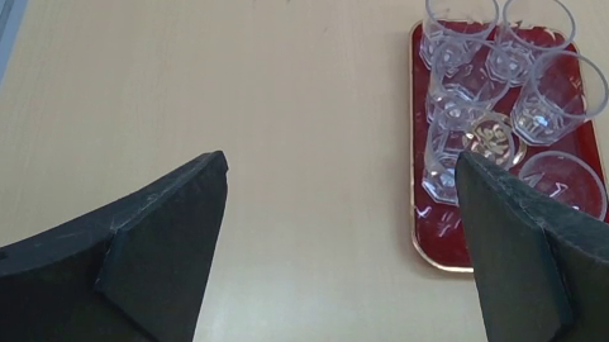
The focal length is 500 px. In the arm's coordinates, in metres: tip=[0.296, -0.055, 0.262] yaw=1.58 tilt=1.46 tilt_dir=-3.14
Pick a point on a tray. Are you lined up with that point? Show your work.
Tray: at (439, 245)
Spot straight below the gripper: (324, 313)
Offset right in the image ≈ 0.086 m
Offset up in the image ≈ 0.049 m
Image right, in the arm's axes = (cos(yaw), sin(yaw)) = (cos(1.58), sin(1.58)) = (-0.009, 1.000)
Image up, in the arm's axes = (-sin(yaw), cos(yaw)) = (-1.000, -0.009)
Move = offset right × image right + offset up × image up = 0.086 × (-0.009, 1.000) + 0.049 × (-1.000, -0.009) = (-0.050, 0.086) m
Goal = tip + move = (0.296, -0.055) + (-0.050, 0.086) = (0.246, 0.031) m
Length of the move = √((-0.050)² + 0.086²) = 0.099 m
Lined up (within 0.02 m)? 0.099 ≥ 0.02, so no
